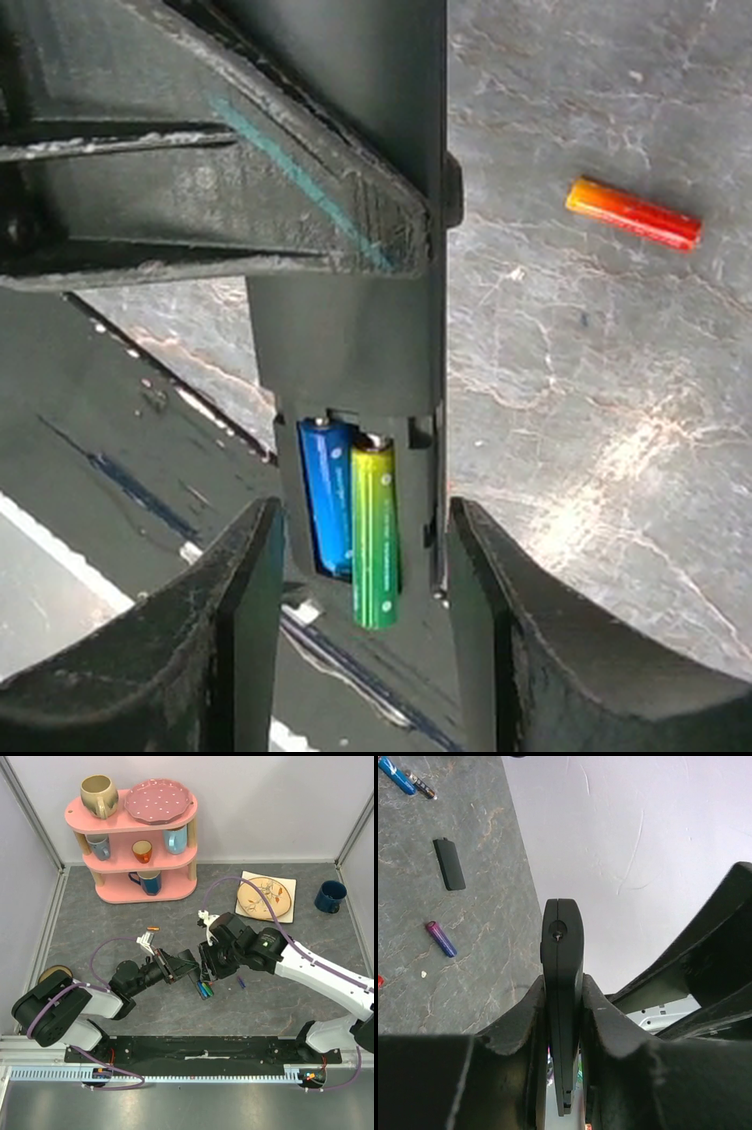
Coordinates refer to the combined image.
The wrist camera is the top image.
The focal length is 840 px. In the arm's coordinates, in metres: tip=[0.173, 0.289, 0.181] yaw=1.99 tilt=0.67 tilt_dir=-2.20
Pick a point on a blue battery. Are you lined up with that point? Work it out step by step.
Blue battery: pixel (323, 493)
Going straight down, the gripper lands at: (411, 463)
Error right in the image: about -0.020 m
Error up in the image: about -0.010 m
Image right, in the arm's axes = (cos(yaw), sin(yaw)) = (cos(1.99), sin(1.99)) = (-0.407, 0.913)
Image up, in the arm's axes = (-sin(yaw), cos(yaw)) = (-0.913, -0.407)
Move = error right * image right + error up * image up = -0.020 * (-0.407, 0.913) + (-0.010) * (-0.913, -0.407) = (0.017, -0.014) m
Goal = tip + move = (0.173, 0.289) + (0.017, -0.014) = (0.190, 0.275) m
Length of the move = sqrt(0.017^2 + (-0.014)^2) = 0.022 m
Lined up (within 0.02 m)? 0.022 >= 0.02, so no
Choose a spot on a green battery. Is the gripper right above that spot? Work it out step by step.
Green battery: pixel (374, 531)
Going straight down, the gripper lands at: (411, 463)
Error right in the image: about -0.008 m
Error up in the image: about -0.017 m
Image right, in the arm's axes = (cos(yaw), sin(yaw)) = (cos(1.99), sin(1.99)) = (-0.407, 0.913)
Image up, in the arm's axes = (-sin(yaw), cos(yaw)) = (-0.913, -0.407)
Move = error right * image right + error up * image up = -0.008 * (-0.407, 0.913) + (-0.017) * (-0.913, -0.407) = (0.019, 0.000) m
Goal = tip + move = (0.173, 0.289) + (0.019, 0.000) = (0.192, 0.289) m
Length of the move = sqrt(0.019^2 + 0.000^2) = 0.019 m
Lined up (within 0.02 m)? 0.019 < 0.02, so yes
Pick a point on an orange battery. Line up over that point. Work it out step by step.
Orange battery: pixel (634, 213)
Going straight down, the gripper lands at: (411, 463)
Error right in the image: about 0.031 m
Error up in the image: about 0.040 m
Image right, in the arm's axes = (cos(yaw), sin(yaw)) = (cos(1.99), sin(1.99)) = (-0.407, 0.913)
Image up, in the arm's axes = (-sin(yaw), cos(yaw)) = (-0.913, -0.407)
Move = error right * image right + error up * image up = 0.031 * (-0.407, 0.913) + 0.040 * (-0.913, -0.407) = (-0.049, 0.012) m
Goal = tip + move = (0.173, 0.289) + (-0.049, 0.012) = (0.124, 0.301) m
Length of the move = sqrt((-0.049)^2 + 0.012^2) = 0.050 m
Lined up before the move (within 0.02 m)? 0.050 >= 0.02, so no
